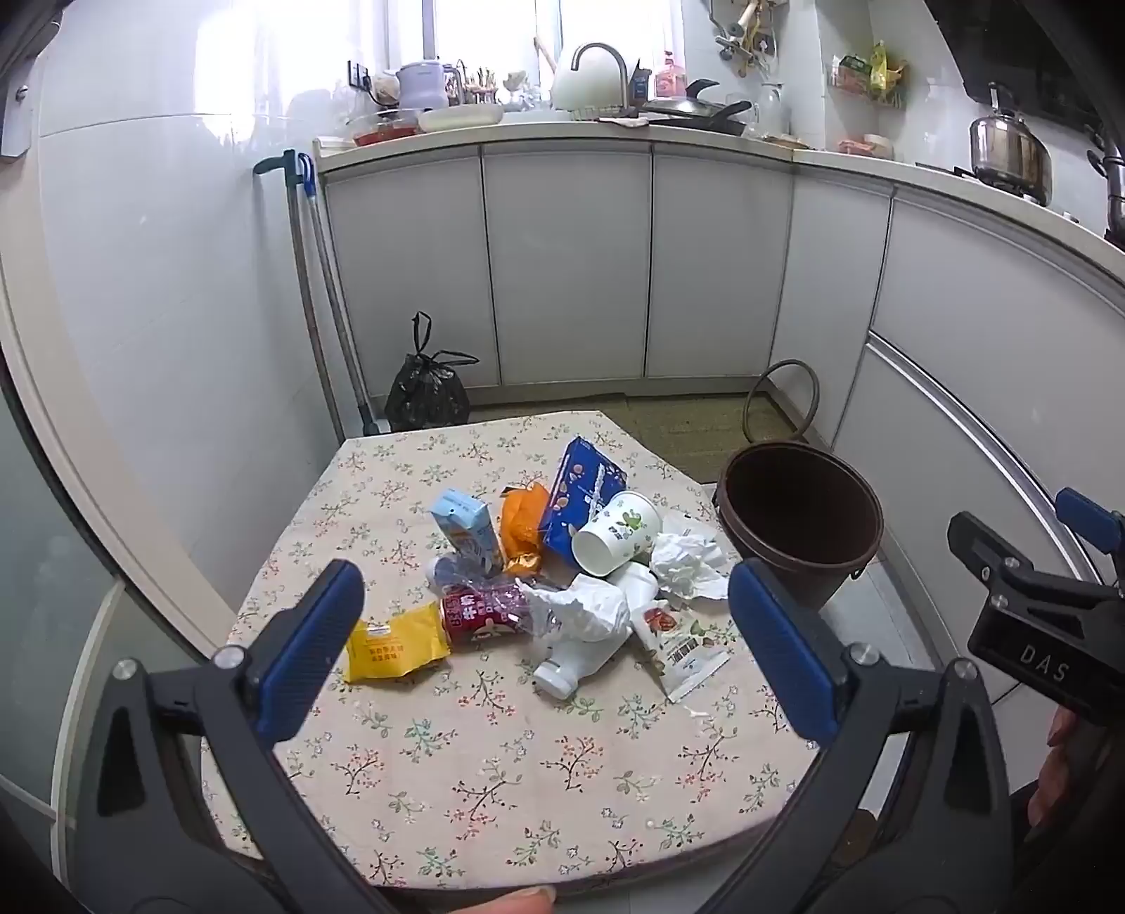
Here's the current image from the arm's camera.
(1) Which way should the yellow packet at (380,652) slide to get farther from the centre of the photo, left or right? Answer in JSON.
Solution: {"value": "left"}
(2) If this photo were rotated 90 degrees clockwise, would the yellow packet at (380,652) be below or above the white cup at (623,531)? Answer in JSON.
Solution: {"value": "above"}
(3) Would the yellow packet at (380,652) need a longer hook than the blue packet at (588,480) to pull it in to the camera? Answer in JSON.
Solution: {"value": "no"}
